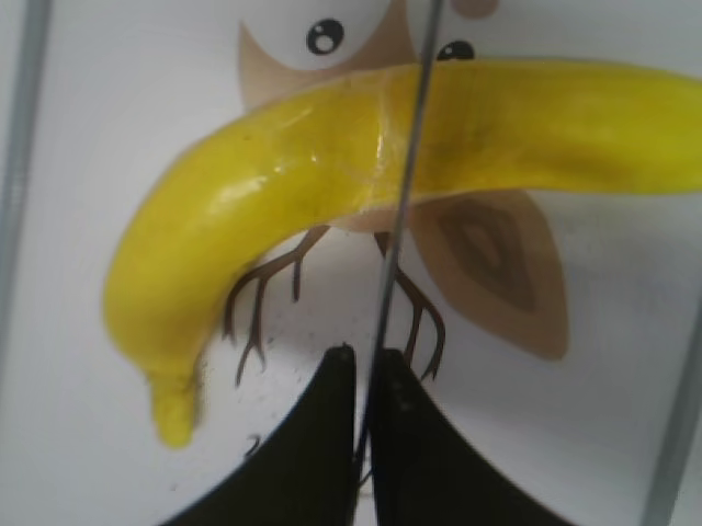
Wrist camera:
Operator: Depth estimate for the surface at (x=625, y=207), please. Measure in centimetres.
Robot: About 16.0 centimetres from the camera.
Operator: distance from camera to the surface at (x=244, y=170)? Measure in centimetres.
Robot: I'd estimate 13.0 centimetres.
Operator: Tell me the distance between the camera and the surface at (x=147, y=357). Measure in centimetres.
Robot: About 14.9 centimetres from the camera.
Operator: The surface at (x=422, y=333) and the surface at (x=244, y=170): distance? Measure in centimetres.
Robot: About 7.5 centimetres.
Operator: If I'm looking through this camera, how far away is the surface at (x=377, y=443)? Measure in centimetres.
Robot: Looks like 10.0 centimetres.
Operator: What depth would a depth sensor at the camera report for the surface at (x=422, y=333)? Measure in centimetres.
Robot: 16.6 centimetres or so.
